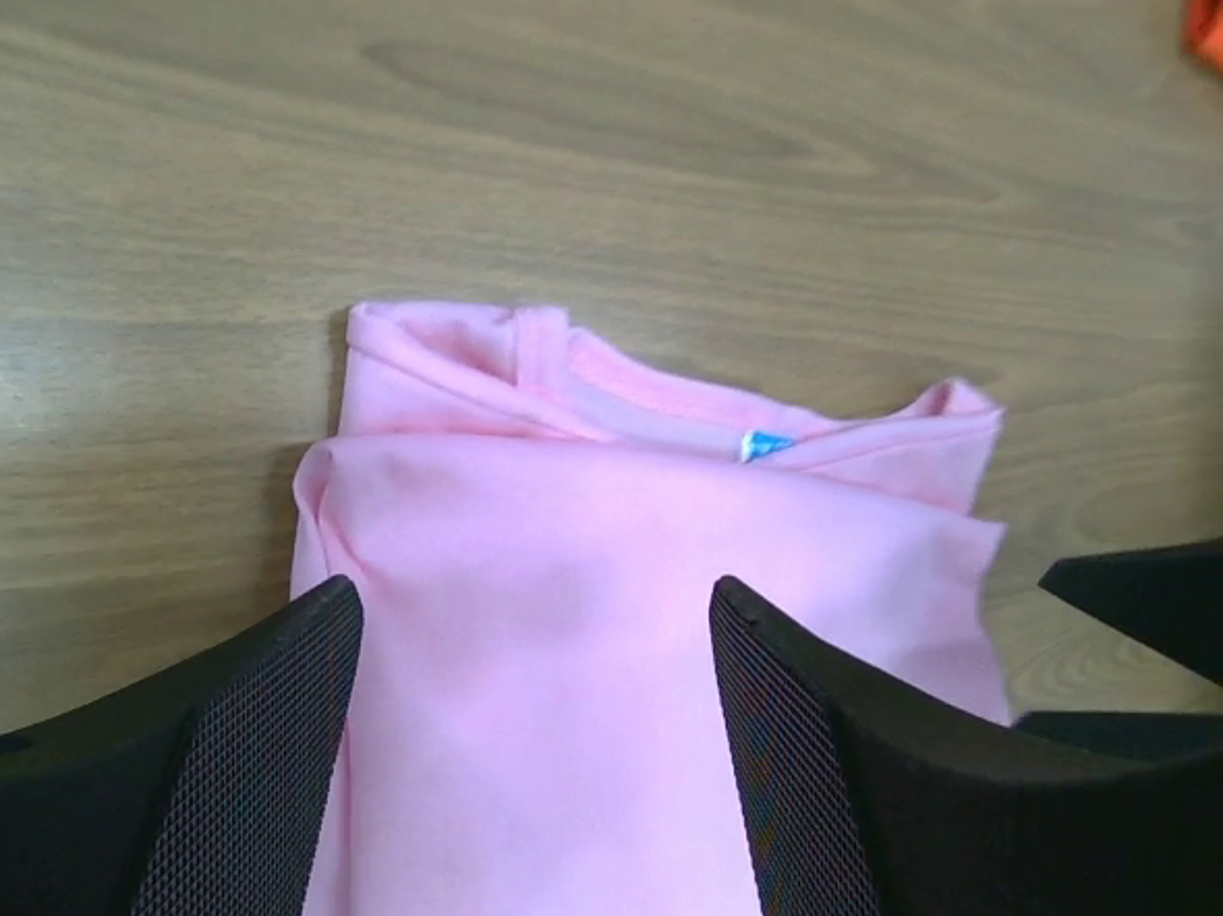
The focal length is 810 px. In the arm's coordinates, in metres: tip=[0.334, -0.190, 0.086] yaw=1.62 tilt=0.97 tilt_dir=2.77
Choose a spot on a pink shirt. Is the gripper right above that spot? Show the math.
Pink shirt: at (643, 651)
Going straight down, the gripper lands at: (429, 570)
Gap right in the picture ≈ 0.060 m
Gap up in the picture ≈ -0.025 m
Picture right, in the arm's axes = (cos(yaw), sin(yaw)) = (cos(1.62), sin(1.62)) = (-0.049, 0.999)
Picture up, in the arm's axes = (-sin(yaw), cos(yaw)) = (-0.999, -0.049)
Move = gap right * picture right + gap up * picture up = 0.060 * (-0.049, 0.999) + (-0.025) * (-0.999, -0.049) = (0.022, 0.061) m
Target = tip + move = (0.334, -0.190) + (0.022, 0.061) = (0.356, -0.129) m
Length of the move = sqrt(0.022^2 + 0.061^2) = 0.065 m
Lined up (within 0.02 m)? 0.065 >= 0.02, so no
